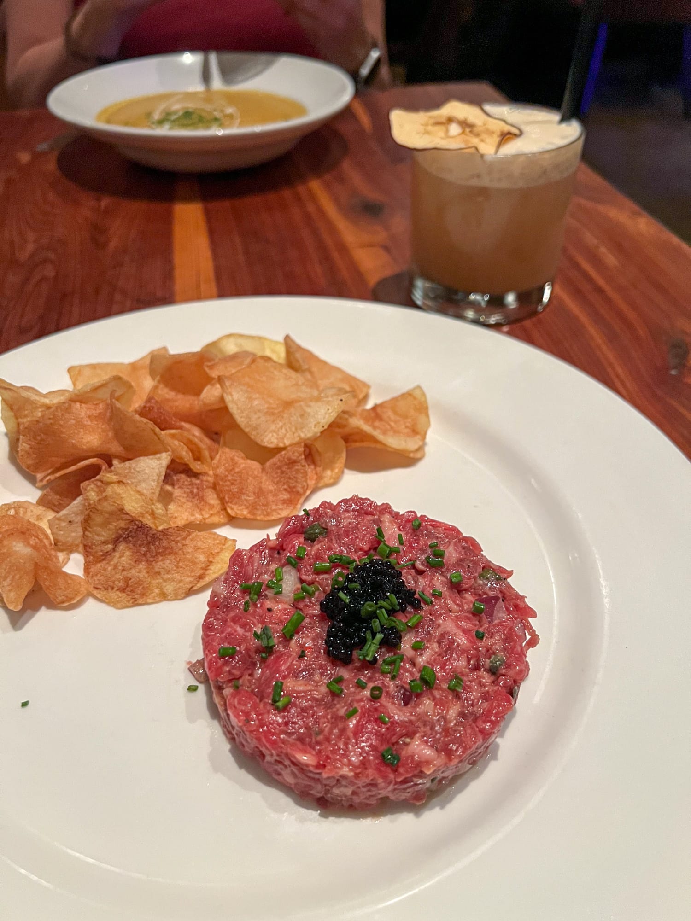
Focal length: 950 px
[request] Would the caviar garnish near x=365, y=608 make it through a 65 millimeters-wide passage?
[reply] Yes.
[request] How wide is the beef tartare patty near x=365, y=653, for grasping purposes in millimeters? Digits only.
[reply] 100
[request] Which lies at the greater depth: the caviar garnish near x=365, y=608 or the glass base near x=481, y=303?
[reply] glass base
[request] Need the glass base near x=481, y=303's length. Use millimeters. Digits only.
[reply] 67
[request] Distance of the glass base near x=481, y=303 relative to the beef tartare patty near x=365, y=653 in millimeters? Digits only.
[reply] 229
